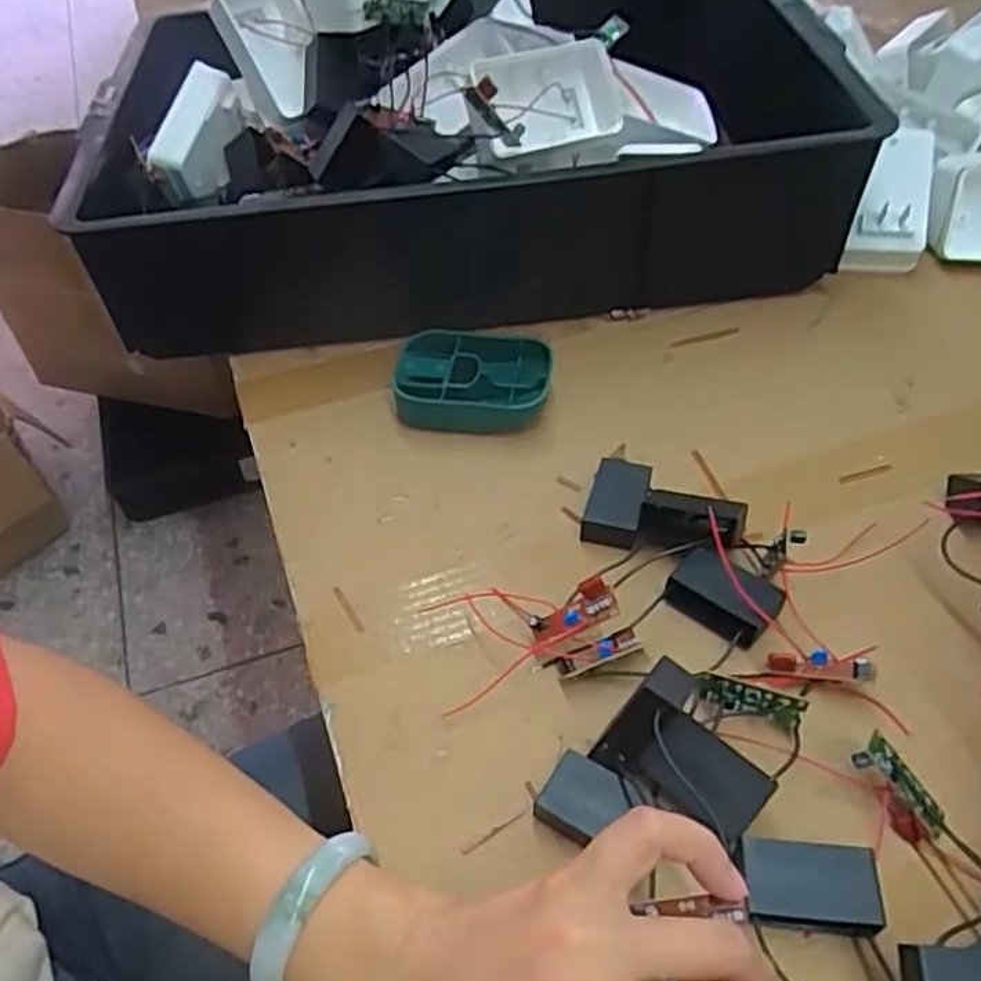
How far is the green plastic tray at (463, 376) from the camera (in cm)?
49.4
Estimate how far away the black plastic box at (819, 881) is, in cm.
30.9
